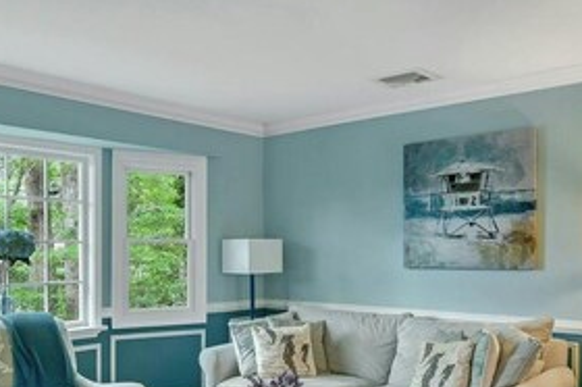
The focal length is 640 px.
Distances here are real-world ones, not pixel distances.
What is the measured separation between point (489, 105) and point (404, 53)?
1.07 m

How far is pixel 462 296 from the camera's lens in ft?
14.9

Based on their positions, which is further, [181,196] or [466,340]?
[181,196]

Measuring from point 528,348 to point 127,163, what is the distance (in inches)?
120

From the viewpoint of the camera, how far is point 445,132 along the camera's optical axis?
15.6ft

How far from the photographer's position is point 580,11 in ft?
10.6

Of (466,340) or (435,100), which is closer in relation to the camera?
(466,340)

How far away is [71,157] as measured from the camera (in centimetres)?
455

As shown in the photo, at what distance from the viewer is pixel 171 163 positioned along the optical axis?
16.9 feet

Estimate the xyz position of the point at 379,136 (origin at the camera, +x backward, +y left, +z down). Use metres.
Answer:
(-5.07, -0.66, -0.42)

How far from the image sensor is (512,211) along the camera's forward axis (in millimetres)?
4381

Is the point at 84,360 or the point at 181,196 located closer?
the point at 84,360

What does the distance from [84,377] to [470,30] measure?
3204mm

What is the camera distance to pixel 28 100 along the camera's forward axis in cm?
400

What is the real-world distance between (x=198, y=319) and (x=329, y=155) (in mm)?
1719

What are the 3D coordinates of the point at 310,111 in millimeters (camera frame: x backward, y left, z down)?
(-5231, -139, -635)

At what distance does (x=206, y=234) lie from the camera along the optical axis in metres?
5.28

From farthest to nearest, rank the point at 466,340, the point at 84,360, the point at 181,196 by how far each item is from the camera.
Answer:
the point at 181,196
the point at 84,360
the point at 466,340

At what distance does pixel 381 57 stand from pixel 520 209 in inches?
55.8

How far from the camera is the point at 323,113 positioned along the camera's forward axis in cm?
530

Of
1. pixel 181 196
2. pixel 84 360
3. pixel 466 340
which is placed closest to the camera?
pixel 466 340

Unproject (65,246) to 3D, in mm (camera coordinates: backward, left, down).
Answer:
(-4505, 1631, 385)

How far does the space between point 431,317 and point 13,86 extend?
3153mm
